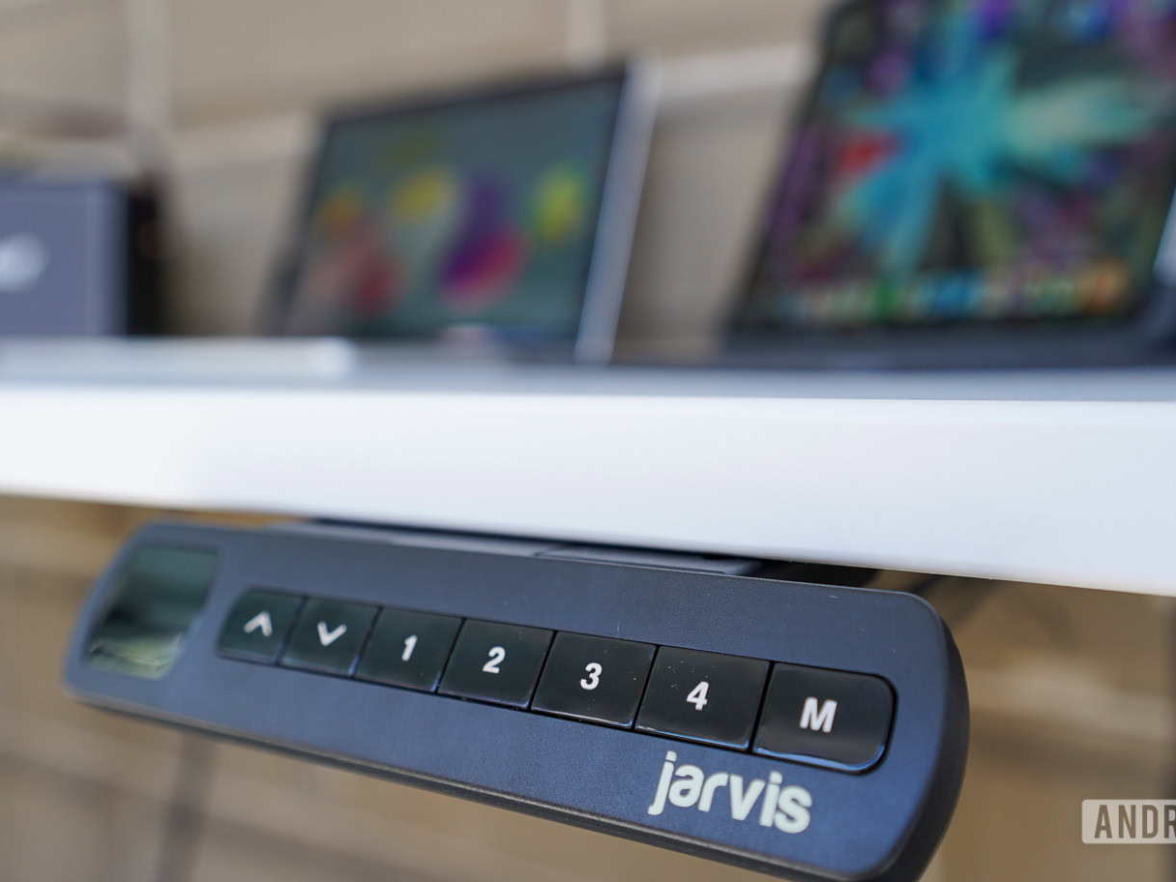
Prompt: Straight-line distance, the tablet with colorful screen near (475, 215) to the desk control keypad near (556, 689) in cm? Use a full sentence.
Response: The Euclidean distance from the tablet with colorful screen near (475, 215) to the desk control keypad near (556, 689) measures 51.1 cm.

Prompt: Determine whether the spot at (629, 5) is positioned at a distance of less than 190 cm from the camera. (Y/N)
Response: Y

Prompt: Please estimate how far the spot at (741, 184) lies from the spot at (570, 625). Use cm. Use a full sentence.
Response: The actual distance between the spot at (741, 184) and the spot at (570, 625) is close to 52.1 cm.

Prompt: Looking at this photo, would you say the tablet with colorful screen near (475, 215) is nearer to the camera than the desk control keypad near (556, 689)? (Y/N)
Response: N

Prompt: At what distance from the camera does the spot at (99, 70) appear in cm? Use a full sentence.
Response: The distance from the camera to the spot at (99, 70) is 109.7 cm.

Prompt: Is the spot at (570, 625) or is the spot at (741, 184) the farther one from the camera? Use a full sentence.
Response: From the camera's viewpoint, the farther of the spot at (570, 625) and the spot at (741, 184) is the spot at (741, 184).

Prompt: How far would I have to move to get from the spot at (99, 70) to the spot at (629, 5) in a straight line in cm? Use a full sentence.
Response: The spot at (629, 5) lies at a distance from the spot at (99, 70) of about 50.4 cm.

